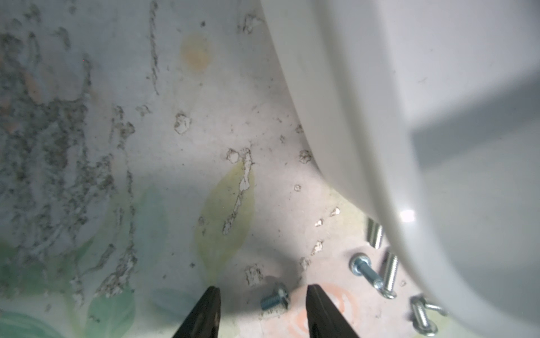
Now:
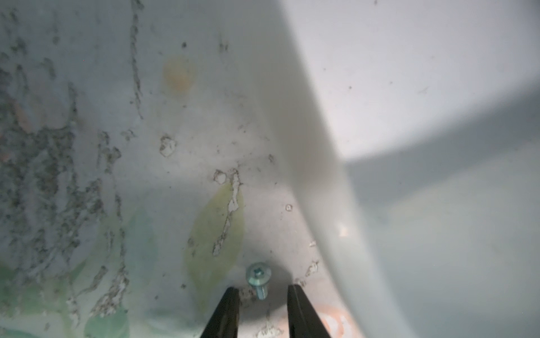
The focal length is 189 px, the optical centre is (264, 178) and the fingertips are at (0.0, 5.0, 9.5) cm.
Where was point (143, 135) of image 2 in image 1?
[158, 111]
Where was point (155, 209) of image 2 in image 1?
[167, 187]
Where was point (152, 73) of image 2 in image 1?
[169, 50]
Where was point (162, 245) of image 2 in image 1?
[173, 223]
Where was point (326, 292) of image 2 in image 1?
[330, 271]
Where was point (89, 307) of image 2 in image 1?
[94, 287]
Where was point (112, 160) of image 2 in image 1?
[125, 135]
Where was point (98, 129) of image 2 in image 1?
[112, 103]
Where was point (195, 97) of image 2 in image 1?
[212, 75]
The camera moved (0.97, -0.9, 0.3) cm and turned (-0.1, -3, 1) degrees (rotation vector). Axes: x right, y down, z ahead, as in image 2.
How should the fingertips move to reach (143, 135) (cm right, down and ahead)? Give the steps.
Same point in image 1: (158, 111)
Lens distortion: small
Corrected for the turn = (158, 111) rotated by (0.1, 3, -1) degrees = (169, 114)
Shift in x = 169 - 143 = 26 px
Pixels from centre = 169 - 264 = -95 px
Depth = (focal length * move right - pixels from centre * move ahead) / shift = (189 * 0.97 - (-95) * 0.3) / 26 = (183.33 - (-28.5)) / 26 = 211.83 / 26 = 8.1 cm
Right of the camera ≈ -5.2 cm
Down from the camera ≈ -1.7 cm
From the fingertips = (right, down, depth) - fingertips = (-5.2, -1.7, 8.1) - (0.0, 5.0, 9.5) = (-5.2, -6.7, -1.4) cm
Between the fingers? no
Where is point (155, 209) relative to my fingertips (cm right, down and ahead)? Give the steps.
Same point in image 1: (167, 187)
Lens distortion: small
Corrected for the turn = (167, 187) rotated by (0.1, 3, -1) degrees = (179, 188)
Shift in x = 179 - 155 = 24 px
Pixels from centre = 179 - 264 = -85 px
Depth = (focal length * move right - pixels from centre * move ahead) / shift = (189 * 0.97 - (-85) * 0.3) / 24 = (183.33 - (-25.5)) / 24 = 208.83 / 24 = 8.7 cm
Right of the camera = (x - centre x) * depth / focal length = (155 - 264) * 8.7 / 189 = -5.0 cm
Down from the camera = (y - centre y) * depth / focal length = (209 - 178) * 8.7 / 189 = 1.4 cm
From the fingertips = (right, down, depth) - fingertips = (-5.0, 1.4, 8.7) - (0.0, 5.0, 9.5) = (-5.0, -3.6, -0.8) cm
Between the fingers? no
